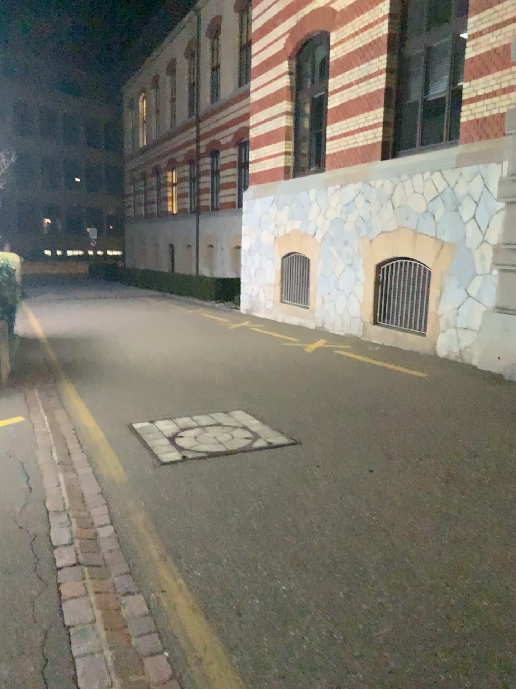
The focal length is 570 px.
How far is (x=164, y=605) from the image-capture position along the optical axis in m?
2.42

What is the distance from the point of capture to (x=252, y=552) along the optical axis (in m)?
2.85

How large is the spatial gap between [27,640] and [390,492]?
218 centimetres

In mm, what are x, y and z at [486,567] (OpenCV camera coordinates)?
(1078, 1084, 2691)

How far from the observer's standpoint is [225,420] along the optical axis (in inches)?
196

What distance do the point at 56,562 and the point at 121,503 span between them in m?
0.72

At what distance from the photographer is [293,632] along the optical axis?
2246 mm

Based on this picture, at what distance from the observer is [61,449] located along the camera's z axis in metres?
4.24

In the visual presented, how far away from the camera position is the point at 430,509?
3.30 meters

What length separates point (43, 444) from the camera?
434cm

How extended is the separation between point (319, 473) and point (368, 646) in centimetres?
170

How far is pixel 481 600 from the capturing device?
2441 mm

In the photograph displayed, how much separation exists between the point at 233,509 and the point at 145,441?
1.37 meters

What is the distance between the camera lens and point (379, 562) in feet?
9.00

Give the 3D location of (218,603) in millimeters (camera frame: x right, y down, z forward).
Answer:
(-167, 1132, 2441)

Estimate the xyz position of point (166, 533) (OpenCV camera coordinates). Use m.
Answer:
(-0.48, 1.04, 3.04)

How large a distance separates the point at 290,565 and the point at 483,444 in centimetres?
225
